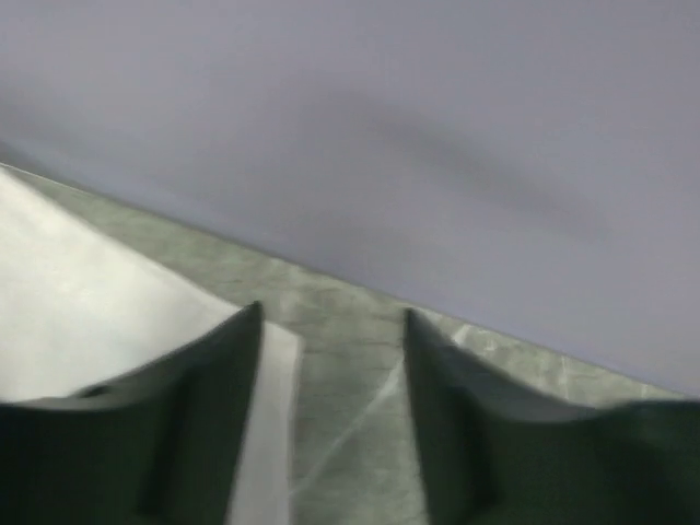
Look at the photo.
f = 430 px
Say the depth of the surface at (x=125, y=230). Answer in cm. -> 17.0 centimetres
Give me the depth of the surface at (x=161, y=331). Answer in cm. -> 16.7 centimetres
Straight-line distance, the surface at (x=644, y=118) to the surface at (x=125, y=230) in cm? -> 39.5 centimetres
